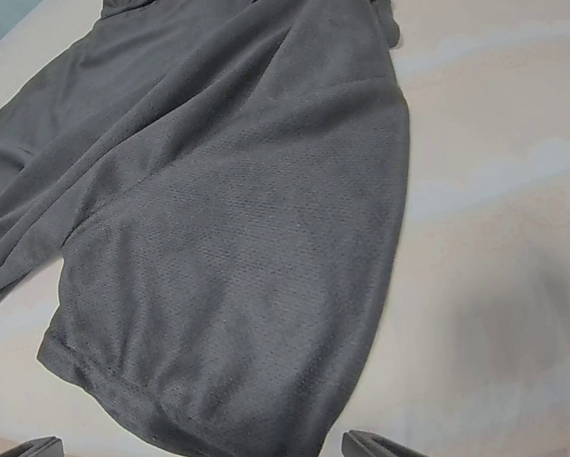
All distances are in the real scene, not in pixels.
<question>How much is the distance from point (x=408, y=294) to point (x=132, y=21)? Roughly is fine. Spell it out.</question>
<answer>Thirty-five centimetres.</answer>
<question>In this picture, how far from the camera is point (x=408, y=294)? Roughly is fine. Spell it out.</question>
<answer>Ten centimetres.</answer>
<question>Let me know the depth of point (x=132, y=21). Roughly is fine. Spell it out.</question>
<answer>Twenty-seven centimetres.</answer>
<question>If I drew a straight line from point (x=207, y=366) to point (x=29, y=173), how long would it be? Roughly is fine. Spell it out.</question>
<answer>Twenty-two centimetres.</answer>
